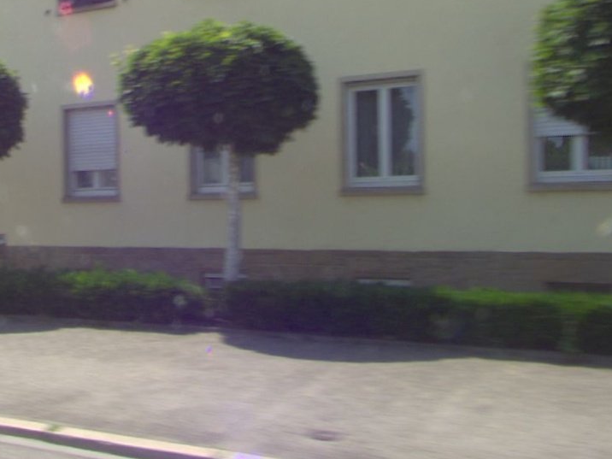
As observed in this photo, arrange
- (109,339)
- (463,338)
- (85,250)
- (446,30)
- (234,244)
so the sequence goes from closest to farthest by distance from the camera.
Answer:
(463,338) < (109,339) < (234,244) < (446,30) < (85,250)

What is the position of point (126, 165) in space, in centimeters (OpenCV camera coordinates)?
(-298, -102, 1368)

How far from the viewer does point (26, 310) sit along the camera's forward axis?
10.3 meters

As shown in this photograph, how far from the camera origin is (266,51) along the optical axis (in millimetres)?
9893

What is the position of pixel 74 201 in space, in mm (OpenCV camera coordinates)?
(-3961, -463, 14005)

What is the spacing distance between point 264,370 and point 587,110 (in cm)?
376

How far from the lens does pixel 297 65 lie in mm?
10151

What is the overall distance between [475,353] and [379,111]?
16.2 ft

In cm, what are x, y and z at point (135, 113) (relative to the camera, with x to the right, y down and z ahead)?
(-207, -137, 1006)

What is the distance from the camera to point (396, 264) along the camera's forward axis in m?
12.1

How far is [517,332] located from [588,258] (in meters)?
3.42

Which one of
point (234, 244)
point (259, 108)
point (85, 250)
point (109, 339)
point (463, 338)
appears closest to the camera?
point (463, 338)

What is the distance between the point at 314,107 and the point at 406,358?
3589mm

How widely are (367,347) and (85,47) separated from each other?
7.92 m

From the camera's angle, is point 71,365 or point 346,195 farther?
point 346,195

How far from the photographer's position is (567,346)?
318 inches

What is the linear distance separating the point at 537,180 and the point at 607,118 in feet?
10.6

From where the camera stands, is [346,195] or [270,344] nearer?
[270,344]

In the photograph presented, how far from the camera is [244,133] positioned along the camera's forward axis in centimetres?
983

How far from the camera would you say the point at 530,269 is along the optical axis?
455 inches

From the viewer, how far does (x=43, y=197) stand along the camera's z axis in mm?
14355

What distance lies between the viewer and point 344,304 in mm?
8832
